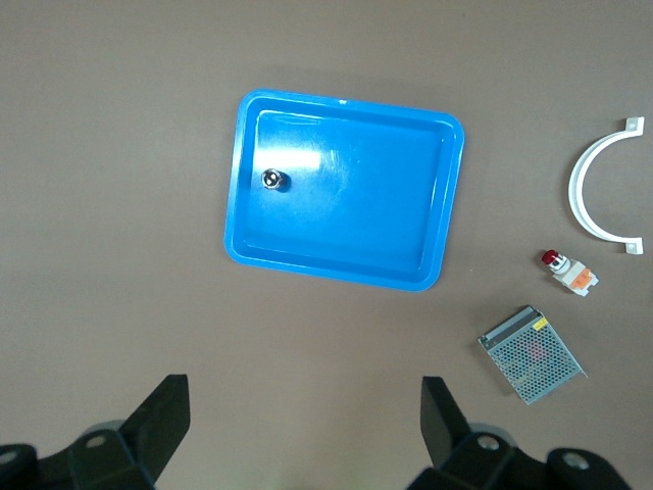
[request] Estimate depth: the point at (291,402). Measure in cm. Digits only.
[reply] 67.1
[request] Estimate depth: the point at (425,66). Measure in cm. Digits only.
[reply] 58.3
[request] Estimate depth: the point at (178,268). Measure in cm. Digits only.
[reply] 65.0
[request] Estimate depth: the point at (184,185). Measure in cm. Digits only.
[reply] 63.0
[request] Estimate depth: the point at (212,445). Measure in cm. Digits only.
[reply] 69.2
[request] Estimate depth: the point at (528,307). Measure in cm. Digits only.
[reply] 61.6
